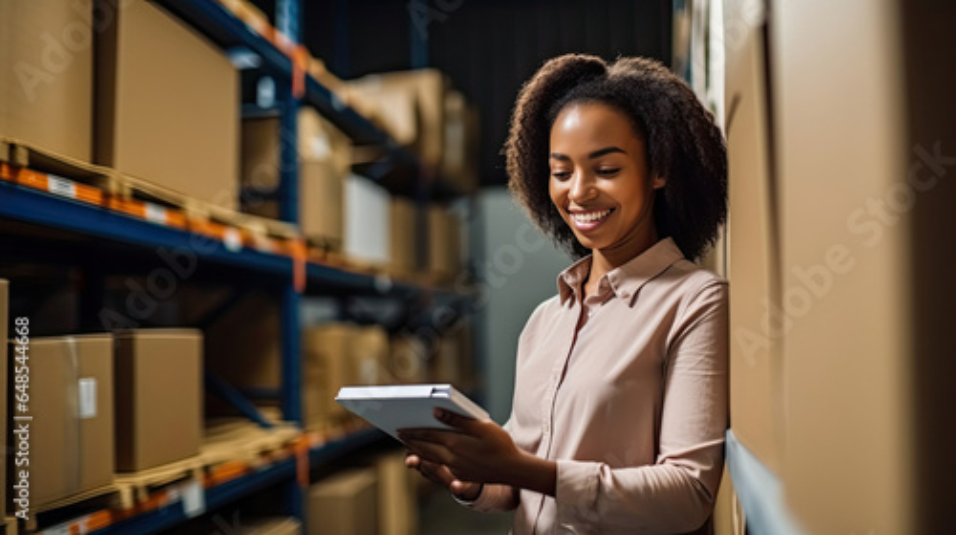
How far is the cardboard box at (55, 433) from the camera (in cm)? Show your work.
Edges: (59, 336), (59, 501)
True size ≈ 37.2 cm
Apparent size = 501 - 336 = 165 px
Focal length ≈ 760 px
Distance from the camera = focal length · true size / apparent size = 760 · 37.2 / 165 = 171.3 cm
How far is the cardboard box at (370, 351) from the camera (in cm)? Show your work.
Edges: (370, 325), (374, 385)
True size ≈ 29.1 cm
Apparent size = √((374 - 370)² + (385 - 325)²) = 60 px
Distance from the camera = focal length · true size / apparent size = 760 · 29.1 / 60 = 368.6 cm
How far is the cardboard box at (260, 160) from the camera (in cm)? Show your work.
Edges: (262, 117), (262, 194)
True size ≈ 30.3 cm
Apparent size = 194 - 117 = 77 px
Distance from the camera = focal length · true size / apparent size = 760 · 30.3 / 77 = 299.1 cm
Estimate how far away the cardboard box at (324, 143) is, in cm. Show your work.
Edges: (301, 108), (345, 172)
True size ≈ 35.4 cm
Apparent size = √((345 - 301)² + (172 - 108)²) = 78 px
Distance from the camera = focal length · true size / apparent size = 760 · 35.4 / 78 = 344.9 cm
